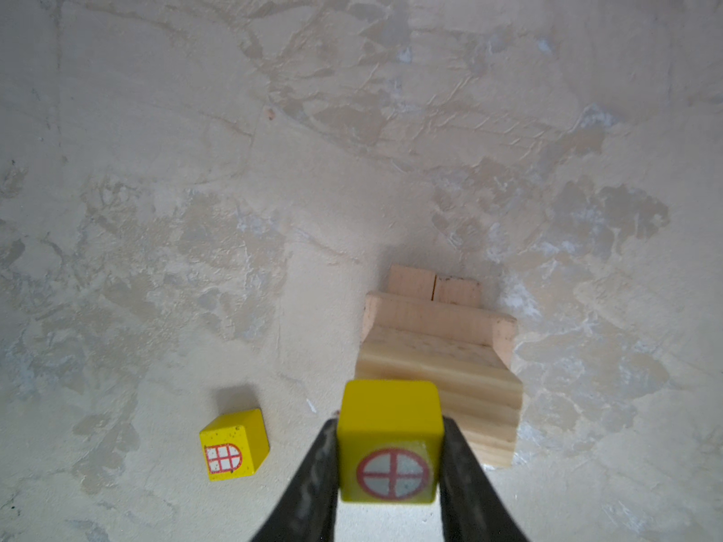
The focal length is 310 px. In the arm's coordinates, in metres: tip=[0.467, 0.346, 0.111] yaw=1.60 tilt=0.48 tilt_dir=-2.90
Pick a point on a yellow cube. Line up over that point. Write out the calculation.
Yellow cube: at (391, 436)
Spot straight below the gripper: (386, 441)
Offset right in the image ≈ 0.002 m
Offset up in the image ≈ 0.007 m
Image right, in the arm's axes = (cos(yaw), sin(yaw)) = (cos(1.60), sin(1.60)) = (-0.029, 1.000)
Image up, in the arm's axes = (-sin(yaw), cos(yaw)) = (-1.000, -0.029)
Move = offset right × image right + offset up × image up = 0.002 × (-0.029, 1.000) + 0.007 × (-1.000, -0.029) = (-0.007, 0.002) m
Goal = tip + move = (0.467, 0.346) + (-0.007, 0.002) = (0.460, 0.348) m
Distance to move = √((-0.007)² + 0.002²) = 0.007 m
Already lined up (within 0.02 m)? 0.007 < 0.02, so yes
